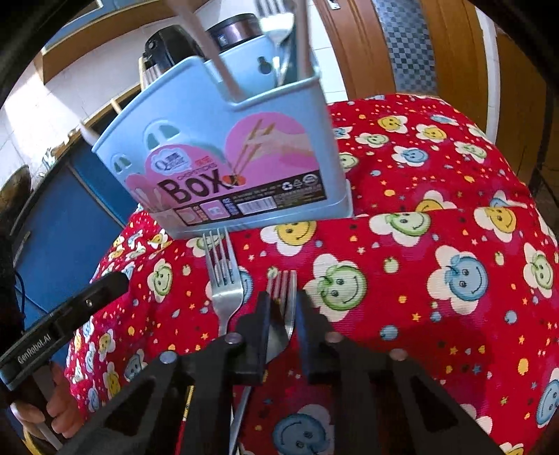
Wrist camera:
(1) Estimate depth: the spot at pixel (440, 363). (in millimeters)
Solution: Roughly 67 millimeters.
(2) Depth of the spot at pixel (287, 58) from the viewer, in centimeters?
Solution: 9.6 centimeters, roughly.
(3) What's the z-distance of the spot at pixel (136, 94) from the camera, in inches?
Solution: The spot at pixel (136, 94) sits about 16.2 inches away.
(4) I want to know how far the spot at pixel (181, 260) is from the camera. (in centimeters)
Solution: Its depth is about 16.6 centimeters.
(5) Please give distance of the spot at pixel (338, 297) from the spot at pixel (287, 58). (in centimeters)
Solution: approx 14.6 centimeters
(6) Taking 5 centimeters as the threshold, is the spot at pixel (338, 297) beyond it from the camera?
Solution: yes
